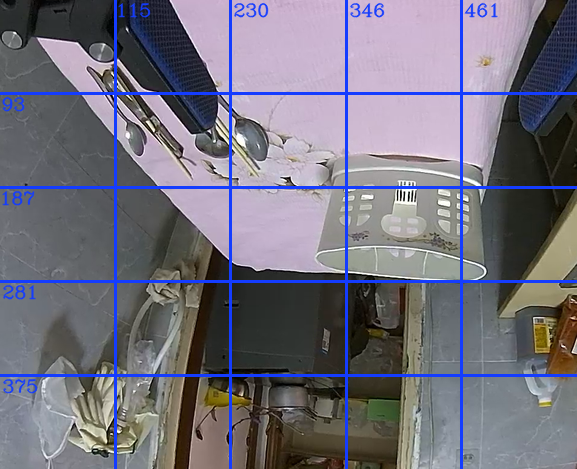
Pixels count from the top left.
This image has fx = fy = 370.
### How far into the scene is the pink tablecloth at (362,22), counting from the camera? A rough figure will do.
11 in.

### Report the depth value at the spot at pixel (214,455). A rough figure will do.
59 in.

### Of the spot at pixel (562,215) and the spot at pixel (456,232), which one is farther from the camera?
The spot at pixel (562,215).

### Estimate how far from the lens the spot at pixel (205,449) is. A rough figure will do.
57 in.

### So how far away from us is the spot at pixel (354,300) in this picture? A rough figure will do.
74 in.

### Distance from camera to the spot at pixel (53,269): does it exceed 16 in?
Yes.

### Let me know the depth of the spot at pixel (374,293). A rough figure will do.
76 in.

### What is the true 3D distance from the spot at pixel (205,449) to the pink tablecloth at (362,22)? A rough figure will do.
66 in.

